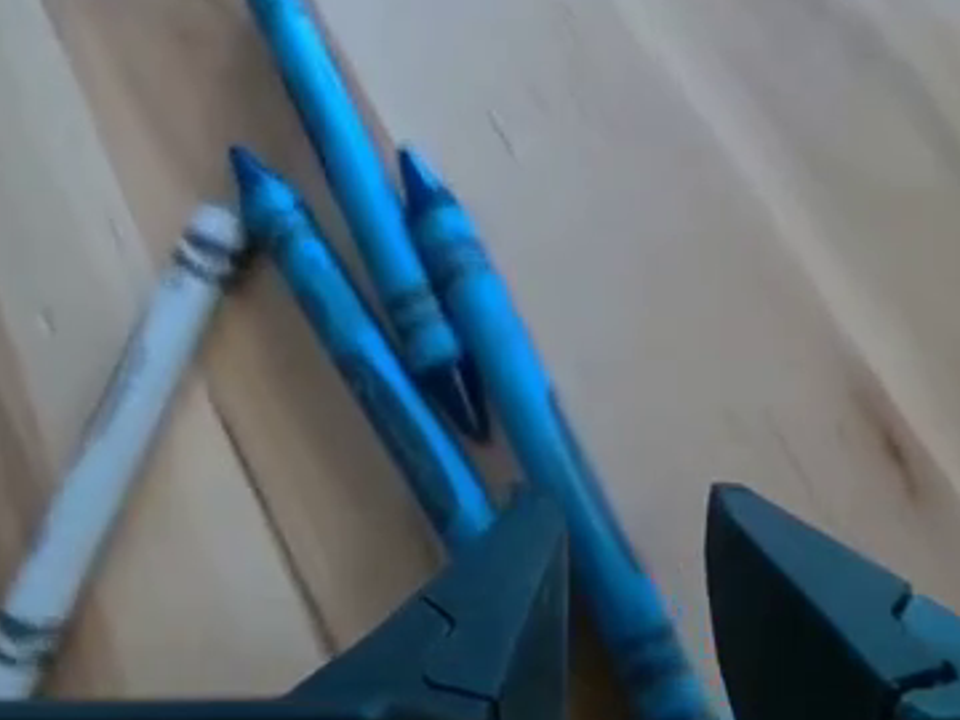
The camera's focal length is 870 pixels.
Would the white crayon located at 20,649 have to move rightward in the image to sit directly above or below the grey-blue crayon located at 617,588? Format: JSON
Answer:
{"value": "yes"}
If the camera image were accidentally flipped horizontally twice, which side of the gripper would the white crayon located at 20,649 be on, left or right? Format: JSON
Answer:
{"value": "left"}
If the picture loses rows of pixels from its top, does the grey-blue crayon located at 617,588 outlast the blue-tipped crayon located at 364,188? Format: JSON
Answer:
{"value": "yes"}
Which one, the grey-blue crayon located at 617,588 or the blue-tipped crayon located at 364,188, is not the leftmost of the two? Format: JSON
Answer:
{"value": "the grey-blue crayon"}
